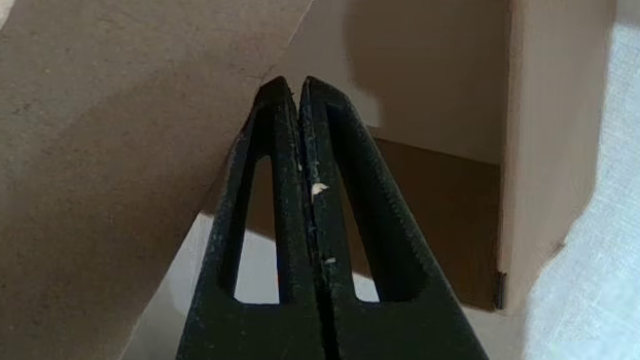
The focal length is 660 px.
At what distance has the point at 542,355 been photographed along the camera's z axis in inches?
17.51

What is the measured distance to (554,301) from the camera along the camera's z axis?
0.422 meters

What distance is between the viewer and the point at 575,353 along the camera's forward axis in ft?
1.412

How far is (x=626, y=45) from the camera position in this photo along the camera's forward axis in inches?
13.10

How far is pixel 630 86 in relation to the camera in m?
0.341
